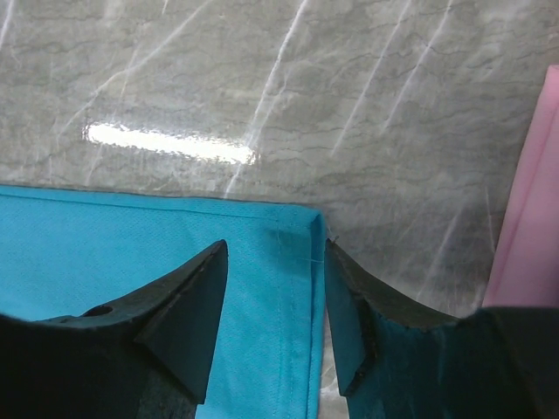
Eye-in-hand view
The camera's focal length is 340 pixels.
To line up with the pink cloth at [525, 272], the gripper must shift right.
